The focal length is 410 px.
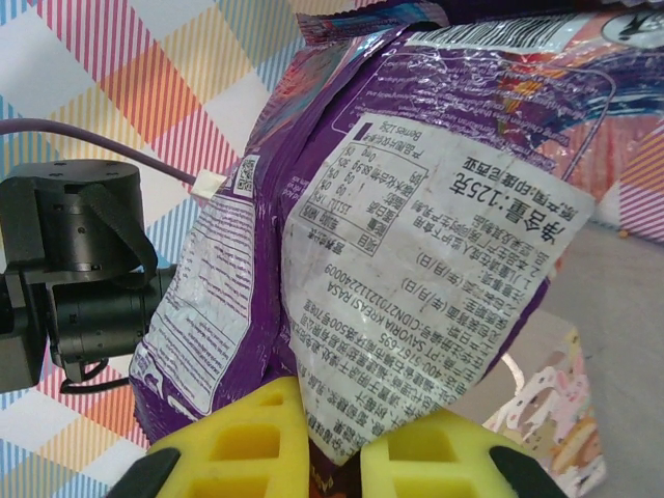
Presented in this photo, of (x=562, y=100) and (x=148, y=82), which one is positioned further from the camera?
(x=148, y=82)

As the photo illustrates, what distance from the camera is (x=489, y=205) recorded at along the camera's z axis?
0.070 metres

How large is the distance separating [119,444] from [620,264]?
834 millimetres

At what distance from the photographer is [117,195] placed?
228mm

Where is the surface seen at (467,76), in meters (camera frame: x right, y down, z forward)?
(0.029, -0.036, 0.085)

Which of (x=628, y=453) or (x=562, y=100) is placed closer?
(x=562, y=100)

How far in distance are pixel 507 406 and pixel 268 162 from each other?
9.28 inches

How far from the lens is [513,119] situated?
0.243ft

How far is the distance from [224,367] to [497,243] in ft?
0.246

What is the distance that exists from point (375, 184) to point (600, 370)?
0.538 meters

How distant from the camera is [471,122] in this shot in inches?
3.07

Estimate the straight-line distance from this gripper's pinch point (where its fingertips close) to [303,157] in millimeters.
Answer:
59

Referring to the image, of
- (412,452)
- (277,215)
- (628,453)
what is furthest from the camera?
(628,453)

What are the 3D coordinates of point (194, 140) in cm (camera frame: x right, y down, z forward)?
(-18.0, -14.9, 55.0)

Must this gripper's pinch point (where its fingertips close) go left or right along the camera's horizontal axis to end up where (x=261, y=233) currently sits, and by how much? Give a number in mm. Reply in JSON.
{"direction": "left", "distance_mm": 18}

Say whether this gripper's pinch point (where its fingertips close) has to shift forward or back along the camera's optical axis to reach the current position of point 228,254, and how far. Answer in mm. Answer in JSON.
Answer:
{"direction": "forward", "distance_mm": 21}

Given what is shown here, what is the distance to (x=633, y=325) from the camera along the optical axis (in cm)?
50.6

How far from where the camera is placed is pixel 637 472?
407 millimetres

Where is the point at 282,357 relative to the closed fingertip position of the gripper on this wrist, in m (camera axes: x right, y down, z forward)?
(-0.012, -0.010, 0.004)

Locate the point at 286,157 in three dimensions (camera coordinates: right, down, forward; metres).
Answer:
(-0.010, -0.023, 0.102)

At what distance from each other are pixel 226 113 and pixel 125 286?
0.366m

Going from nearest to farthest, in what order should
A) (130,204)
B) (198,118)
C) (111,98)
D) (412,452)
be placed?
(412,452)
(130,204)
(111,98)
(198,118)

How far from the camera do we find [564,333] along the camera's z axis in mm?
271

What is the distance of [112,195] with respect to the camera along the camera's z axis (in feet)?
0.735

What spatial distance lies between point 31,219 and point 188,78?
36.3 cm

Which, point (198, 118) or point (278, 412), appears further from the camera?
point (198, 118)

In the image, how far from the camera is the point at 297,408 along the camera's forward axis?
3.01 inches
